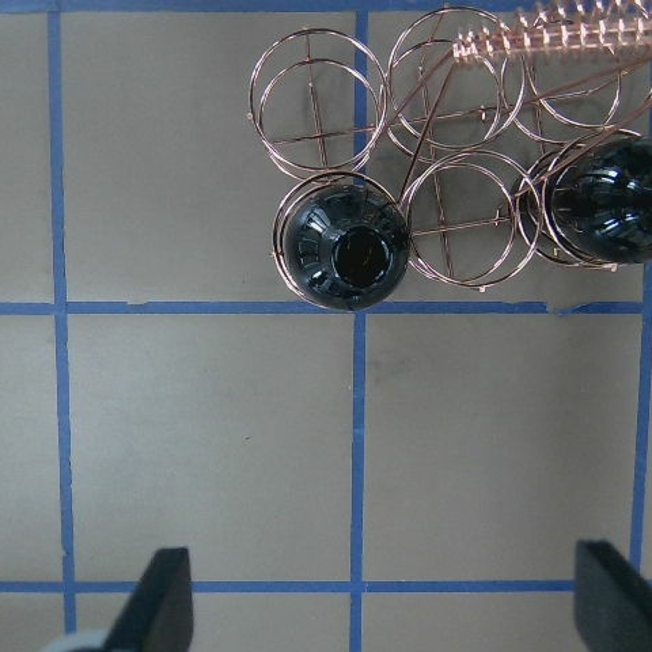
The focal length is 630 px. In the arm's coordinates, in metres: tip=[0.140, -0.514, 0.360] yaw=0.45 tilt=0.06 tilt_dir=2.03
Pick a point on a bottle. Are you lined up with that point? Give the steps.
Bottle: at (625, 203)
Where the gripper would land: (348, 382)
Gap right in the image ≈ 0.146 m
Gap up in the image ≈ 0.116 m
Image right, in the arm's axes = (cos(yaw), sin(yaw)) = (cos(0.45), sin(0.45)) = (0.900, 0.435)
Image up, in the arm's axes = (-sin(yaw), cos(yaw)) = (-0.435, 0.900)
Move = gap right · image right + gap up · image up = 0.146 · (0.900, 0.435) + 0.116 · (-0.435, 0.900) = (0.081, 0.168) m
New position = tip + move = (0.140, -0.514) + (0.081, 0.168) = (0.221, -0.346) m
Length of the move = √(0.081² + 0.168²) = 0.187 m
Lined up (within 0.02 m)? 0.187 ≥ 0.02, so no
